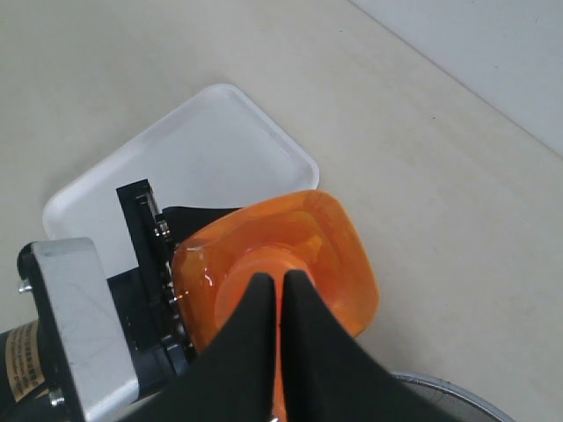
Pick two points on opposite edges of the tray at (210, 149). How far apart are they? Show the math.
True span ≈ 25.7 cm
Edge pixels: (45, 231), (281, 129)
Span in the image = √((281 - 45)² + (231 - 129)²) = 257 px
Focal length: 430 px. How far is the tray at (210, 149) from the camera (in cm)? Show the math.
Depth = focal length · true span / span in the image = 430 · 25.7 / 257 = 43.0 cm
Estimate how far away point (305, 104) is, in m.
0.444
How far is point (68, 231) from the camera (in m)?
0.432
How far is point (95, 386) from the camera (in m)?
0.168
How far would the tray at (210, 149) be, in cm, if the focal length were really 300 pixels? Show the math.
Depth = focal length · true span / span in the image = 300 · 25.7 / 257 = 30.0 cm
